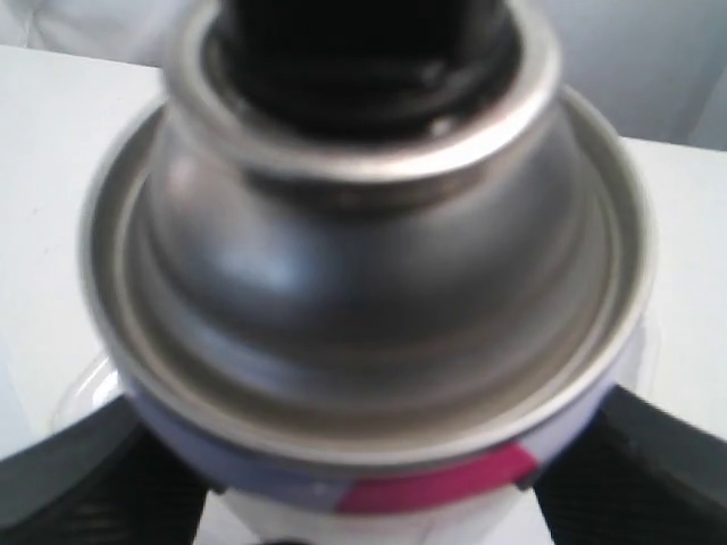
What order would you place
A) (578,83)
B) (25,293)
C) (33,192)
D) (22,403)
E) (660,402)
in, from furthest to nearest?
(578,83), (33,192), (25,293), (22,403), (660,402)

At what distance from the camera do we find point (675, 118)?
0.491 metres

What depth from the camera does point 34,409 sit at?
298 millimetres

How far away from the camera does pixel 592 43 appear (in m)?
0.476

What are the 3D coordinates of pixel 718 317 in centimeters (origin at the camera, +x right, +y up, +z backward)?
(18.4, -3.5, -29.2)

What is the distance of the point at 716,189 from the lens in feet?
1.166

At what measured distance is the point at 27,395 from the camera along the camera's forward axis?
11.99 inches

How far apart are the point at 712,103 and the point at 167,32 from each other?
0.587m

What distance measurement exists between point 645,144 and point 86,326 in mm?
382

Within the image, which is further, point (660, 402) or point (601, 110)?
point (601, 110)

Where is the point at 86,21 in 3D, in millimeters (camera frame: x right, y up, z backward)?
(-363, 301, -745)

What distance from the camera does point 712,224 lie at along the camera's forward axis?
0.336 metres

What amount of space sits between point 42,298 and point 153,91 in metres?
0.241

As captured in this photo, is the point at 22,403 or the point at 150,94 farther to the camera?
the point at 150,94

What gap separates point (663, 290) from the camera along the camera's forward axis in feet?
1.008

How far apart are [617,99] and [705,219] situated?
198mm

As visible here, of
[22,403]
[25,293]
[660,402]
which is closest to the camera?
[660,402]

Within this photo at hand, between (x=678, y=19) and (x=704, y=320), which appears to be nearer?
(x=704, y=320)

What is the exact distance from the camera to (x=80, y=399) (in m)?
0.295

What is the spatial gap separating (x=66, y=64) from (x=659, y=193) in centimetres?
55.7

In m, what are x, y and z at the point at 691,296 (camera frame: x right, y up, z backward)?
(0.176, -0.025, -0.303)

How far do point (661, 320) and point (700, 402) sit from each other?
4.7 cm

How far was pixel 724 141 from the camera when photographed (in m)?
0.465
